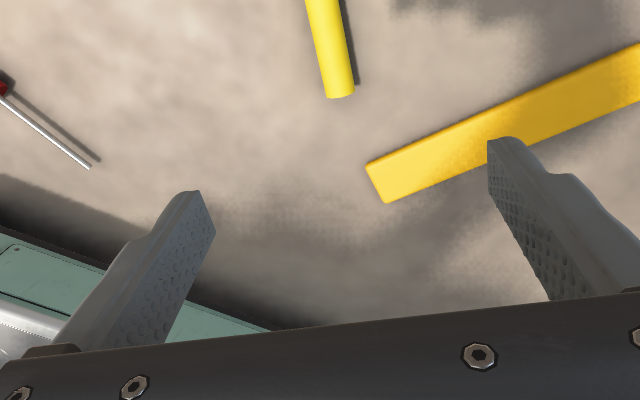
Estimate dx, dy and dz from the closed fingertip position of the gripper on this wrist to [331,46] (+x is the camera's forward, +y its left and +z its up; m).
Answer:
(0.256, -0.004, 0.145)

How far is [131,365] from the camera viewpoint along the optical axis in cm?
6.8

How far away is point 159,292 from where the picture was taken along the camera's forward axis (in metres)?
0.12

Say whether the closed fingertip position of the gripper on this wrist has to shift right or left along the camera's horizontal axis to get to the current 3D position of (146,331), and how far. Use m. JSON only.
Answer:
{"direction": "left", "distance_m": 0.053}

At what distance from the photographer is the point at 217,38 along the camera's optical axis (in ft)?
1.45

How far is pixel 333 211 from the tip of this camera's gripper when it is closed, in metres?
0.39

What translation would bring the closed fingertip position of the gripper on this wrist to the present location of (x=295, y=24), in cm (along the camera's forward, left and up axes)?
(27.8, 3.2, 17.5)

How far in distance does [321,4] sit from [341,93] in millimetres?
85

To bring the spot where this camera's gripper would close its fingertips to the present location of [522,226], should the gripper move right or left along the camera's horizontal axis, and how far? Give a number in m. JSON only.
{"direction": "right", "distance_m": 0.047}

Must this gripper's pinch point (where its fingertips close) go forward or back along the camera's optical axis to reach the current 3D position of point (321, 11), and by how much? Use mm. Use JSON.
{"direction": "forward", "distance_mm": 241}

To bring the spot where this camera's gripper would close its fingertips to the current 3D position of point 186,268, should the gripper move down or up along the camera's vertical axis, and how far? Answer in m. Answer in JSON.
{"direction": "down", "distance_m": 0.026}

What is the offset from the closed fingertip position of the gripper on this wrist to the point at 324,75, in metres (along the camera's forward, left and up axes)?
(0.277, 0.003, 0.123)

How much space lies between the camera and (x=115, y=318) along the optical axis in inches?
3.98

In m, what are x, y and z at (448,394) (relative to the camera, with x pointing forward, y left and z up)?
(0.052, -0.016, -0.024)

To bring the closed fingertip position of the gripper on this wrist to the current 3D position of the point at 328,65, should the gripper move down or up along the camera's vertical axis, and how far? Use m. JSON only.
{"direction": "up", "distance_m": 0.130}

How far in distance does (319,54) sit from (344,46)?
26mm

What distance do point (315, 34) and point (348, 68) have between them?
4.6cm

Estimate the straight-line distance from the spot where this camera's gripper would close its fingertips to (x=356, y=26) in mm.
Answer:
326

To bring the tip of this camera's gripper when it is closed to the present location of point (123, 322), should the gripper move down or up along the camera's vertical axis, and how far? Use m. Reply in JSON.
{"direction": "down", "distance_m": 0.033}

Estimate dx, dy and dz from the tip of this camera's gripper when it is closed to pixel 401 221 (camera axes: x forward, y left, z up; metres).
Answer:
(0.389, -0.097, -0.031)
